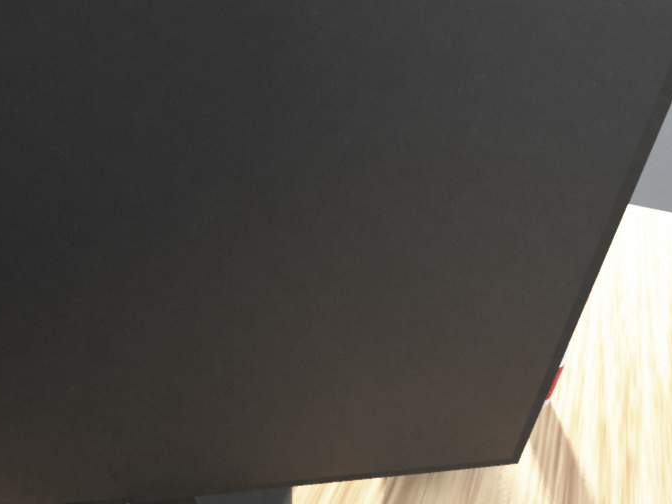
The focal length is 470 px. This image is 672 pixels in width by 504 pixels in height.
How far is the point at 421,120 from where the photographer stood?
0.720ft

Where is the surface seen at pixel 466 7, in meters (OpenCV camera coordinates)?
(0.053, -0.100, 0.194)

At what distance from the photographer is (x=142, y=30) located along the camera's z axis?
18.3 cm

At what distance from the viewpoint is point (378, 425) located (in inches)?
14.03

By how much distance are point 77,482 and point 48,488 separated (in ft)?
0.076

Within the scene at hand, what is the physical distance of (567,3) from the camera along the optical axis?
198 mm

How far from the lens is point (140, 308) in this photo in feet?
0.865

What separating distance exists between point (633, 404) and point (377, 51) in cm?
56.6

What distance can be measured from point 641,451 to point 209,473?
0.458 metres

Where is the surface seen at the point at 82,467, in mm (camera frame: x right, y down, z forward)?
(-188, 160, 344)

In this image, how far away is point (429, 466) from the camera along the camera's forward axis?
0.400 m

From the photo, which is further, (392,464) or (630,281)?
(630,281)

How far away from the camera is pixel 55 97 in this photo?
0.193 m

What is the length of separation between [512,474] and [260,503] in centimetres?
26.1

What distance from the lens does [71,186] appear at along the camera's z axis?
0.216 m

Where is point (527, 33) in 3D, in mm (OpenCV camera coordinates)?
(81, -93, 203)

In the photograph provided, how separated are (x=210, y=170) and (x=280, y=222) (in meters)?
0.044

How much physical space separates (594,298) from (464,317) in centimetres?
52.6

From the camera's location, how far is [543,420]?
21.65 inches
